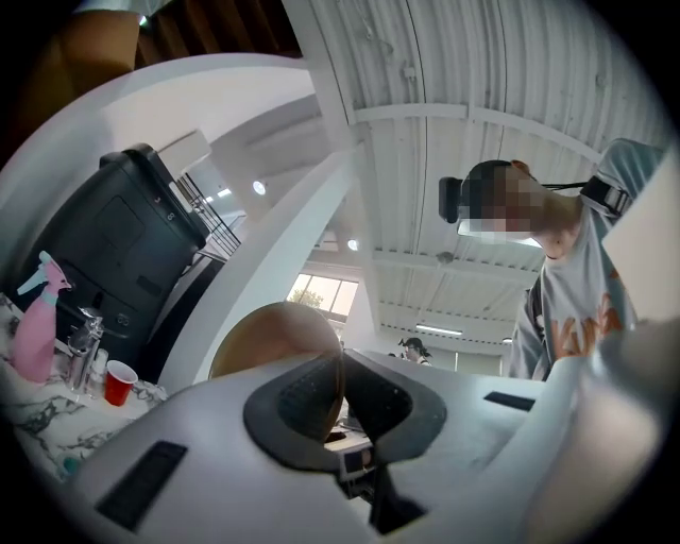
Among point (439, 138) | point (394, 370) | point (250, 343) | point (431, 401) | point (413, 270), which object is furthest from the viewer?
point (413, 270)

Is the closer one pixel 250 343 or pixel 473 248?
pixel 250 343

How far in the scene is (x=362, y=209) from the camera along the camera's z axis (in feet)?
5.721

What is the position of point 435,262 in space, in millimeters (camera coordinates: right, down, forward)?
(1428, -140, 2164)

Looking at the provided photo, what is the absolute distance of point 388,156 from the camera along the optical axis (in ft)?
4.571

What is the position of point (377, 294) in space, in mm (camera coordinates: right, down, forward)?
(868, 495, 3464)

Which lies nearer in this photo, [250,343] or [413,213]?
[250,343]

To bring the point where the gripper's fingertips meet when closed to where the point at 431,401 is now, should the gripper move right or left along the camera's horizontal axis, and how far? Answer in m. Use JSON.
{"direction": "right", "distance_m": 0.028}

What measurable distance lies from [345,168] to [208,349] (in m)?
1.298

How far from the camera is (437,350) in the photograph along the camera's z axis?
428.4 cm

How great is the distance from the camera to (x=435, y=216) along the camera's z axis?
5.652 ft

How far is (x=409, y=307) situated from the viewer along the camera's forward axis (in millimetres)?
3710

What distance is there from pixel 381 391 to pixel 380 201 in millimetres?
2083

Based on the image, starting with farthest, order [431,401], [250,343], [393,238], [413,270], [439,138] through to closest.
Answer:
1. [413,270]
2. [393,238]
3. [439,138]
4. [250,343]
5. [431,401]

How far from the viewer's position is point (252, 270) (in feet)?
1.735

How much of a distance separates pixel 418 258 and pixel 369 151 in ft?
5.330

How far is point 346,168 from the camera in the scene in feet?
3.581

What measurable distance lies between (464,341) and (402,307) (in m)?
2.520

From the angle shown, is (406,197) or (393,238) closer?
(406,197)

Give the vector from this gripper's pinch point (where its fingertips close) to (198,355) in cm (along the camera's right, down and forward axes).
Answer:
(-43.8, 20.2, 25.8)

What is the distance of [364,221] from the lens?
186.7 centimetres

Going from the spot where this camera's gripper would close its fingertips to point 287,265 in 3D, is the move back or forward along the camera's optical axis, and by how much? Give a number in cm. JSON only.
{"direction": "forward", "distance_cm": 55.9}

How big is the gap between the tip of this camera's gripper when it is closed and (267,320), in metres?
0.073

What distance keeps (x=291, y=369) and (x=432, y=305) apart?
13.010 feet

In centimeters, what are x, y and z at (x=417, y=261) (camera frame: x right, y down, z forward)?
(118.1, -15.9, 226.8)

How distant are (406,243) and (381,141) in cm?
141.2

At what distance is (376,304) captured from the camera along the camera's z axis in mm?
3730
